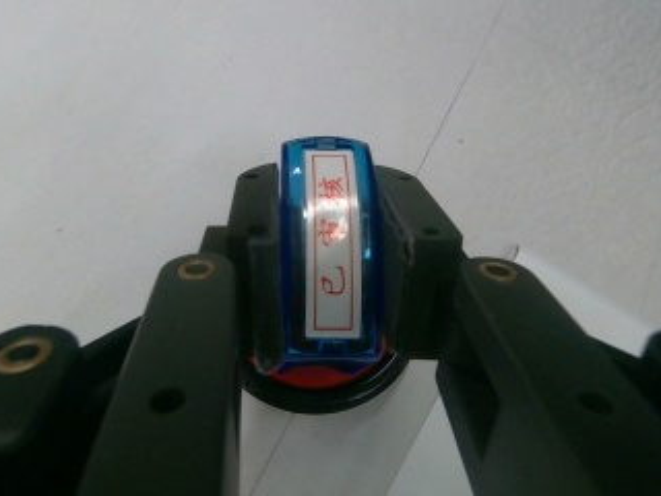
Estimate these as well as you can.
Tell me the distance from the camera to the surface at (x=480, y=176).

6.9 inches.

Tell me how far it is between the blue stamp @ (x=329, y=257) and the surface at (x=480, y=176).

4.2 inches.

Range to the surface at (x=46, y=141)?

6.0 inches.

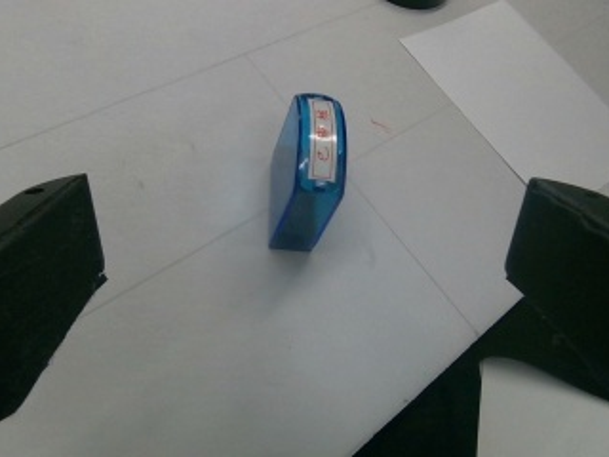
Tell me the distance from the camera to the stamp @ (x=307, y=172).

5.9 inches.

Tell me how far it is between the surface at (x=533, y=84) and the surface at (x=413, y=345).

8.1 inches.

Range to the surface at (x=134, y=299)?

6.7 inches.

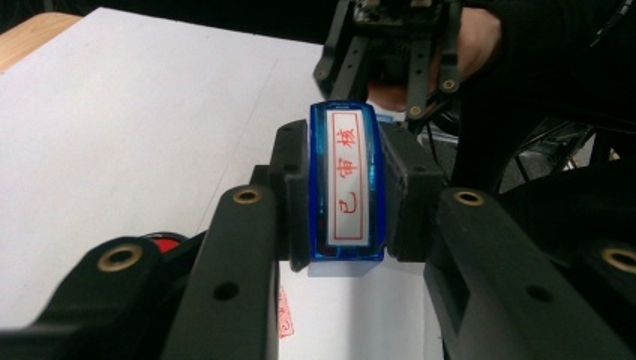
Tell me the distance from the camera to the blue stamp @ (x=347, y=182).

3.3 inches.

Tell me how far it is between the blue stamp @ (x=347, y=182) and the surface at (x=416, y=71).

4.8 inches.

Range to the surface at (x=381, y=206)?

3.5 inches.

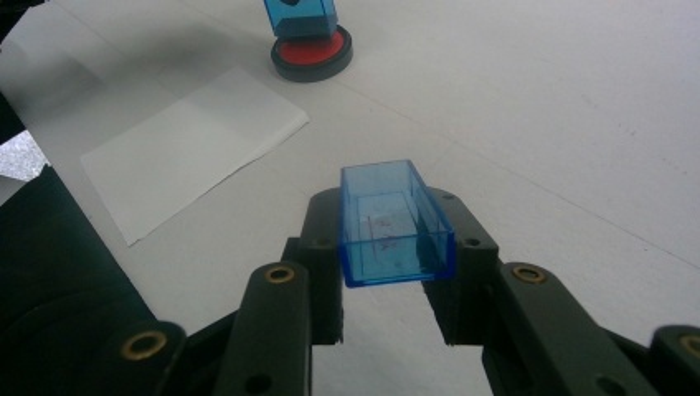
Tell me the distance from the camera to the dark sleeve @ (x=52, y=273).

8.7 inches.

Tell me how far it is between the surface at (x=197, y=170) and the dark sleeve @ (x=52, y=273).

4.2 inches.

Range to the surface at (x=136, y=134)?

11.1 inches.

